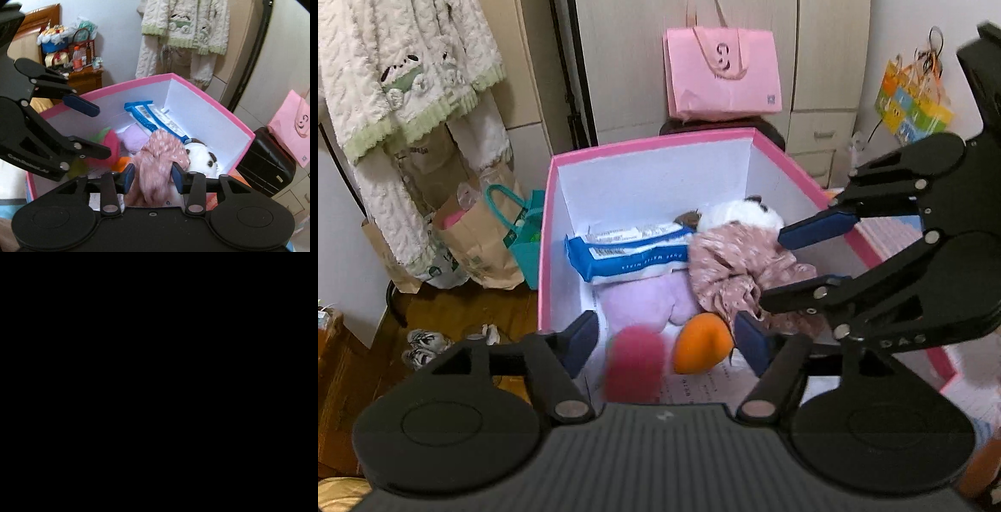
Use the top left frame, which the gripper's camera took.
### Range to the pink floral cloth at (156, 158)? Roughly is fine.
I'd estimate 12 centimeters.

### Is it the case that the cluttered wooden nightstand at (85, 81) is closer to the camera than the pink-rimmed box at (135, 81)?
no

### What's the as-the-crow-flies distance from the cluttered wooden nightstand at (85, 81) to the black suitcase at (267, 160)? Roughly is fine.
I get 115 centimeters.

